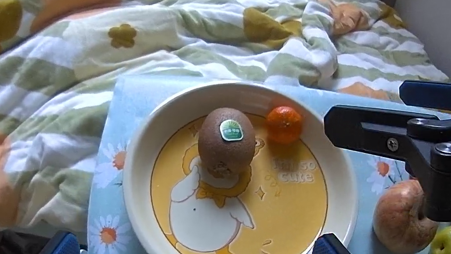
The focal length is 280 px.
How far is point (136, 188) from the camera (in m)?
0.211
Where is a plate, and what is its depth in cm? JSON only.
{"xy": [238, 237], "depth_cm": 21.6}
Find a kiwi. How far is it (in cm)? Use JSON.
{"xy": [225, 145], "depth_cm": 21.9}
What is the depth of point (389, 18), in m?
0.819
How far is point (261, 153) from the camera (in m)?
0.258
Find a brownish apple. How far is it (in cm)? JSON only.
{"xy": [400, 223], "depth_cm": 18.2}
